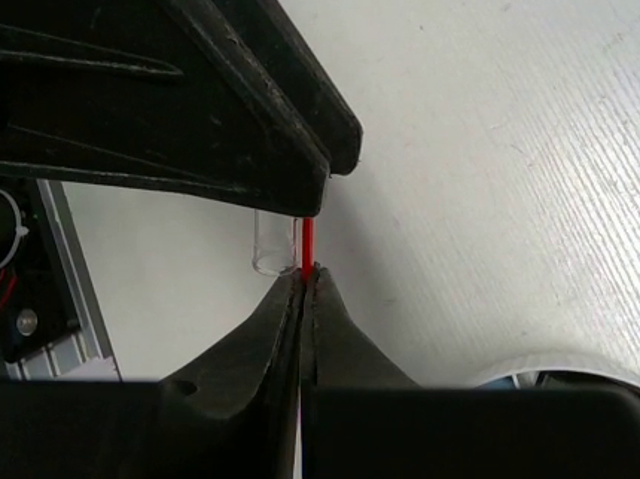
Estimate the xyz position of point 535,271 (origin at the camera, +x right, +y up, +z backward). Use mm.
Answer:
(121, -18, -326)

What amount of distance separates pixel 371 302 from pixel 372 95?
131mm

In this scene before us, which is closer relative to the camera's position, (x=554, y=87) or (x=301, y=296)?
(x=301, y=296)

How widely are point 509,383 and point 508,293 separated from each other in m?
0.097

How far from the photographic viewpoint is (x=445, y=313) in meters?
0.343

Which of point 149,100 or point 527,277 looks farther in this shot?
point 527,277

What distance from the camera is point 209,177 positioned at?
0.113m

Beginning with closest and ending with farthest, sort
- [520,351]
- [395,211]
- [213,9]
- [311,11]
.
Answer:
[213,9] → [520,351] → [395,211] → [311,11]

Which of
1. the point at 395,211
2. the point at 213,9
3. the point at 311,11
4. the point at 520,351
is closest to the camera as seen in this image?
the point at 213,9

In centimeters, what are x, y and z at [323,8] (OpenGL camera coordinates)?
(0.3, 15.7, -38.9)

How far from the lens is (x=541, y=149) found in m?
0.330

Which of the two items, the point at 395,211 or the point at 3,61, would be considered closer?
the point at 3,61

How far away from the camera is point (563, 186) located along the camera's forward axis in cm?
32.4

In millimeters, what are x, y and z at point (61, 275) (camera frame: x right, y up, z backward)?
(-194, -27, -443)

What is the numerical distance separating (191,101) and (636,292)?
0.928 feet

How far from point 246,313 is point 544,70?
23.9cm

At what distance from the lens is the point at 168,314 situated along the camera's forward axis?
41.3 centimetres

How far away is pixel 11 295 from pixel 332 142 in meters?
0.402

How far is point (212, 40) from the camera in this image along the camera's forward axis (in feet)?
0.333

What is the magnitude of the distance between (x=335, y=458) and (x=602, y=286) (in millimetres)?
320

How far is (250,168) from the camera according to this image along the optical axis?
0.111 metres

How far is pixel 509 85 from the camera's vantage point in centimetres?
33.9

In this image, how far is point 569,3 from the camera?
1.084ft
